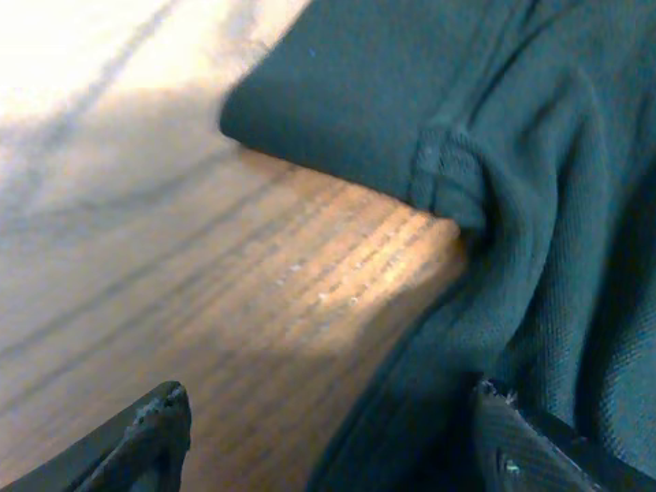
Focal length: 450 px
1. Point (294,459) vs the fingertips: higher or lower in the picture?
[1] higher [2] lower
[2] lower
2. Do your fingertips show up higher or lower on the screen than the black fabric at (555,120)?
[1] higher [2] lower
[2] lower
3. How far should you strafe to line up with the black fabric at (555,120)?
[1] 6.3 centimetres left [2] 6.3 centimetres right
[2] 6.3 centimetres right
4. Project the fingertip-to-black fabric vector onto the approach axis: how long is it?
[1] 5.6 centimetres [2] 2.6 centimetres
[1] 5.6 centimetres
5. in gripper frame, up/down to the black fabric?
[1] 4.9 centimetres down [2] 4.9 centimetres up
[2] 4.9 centimetres up
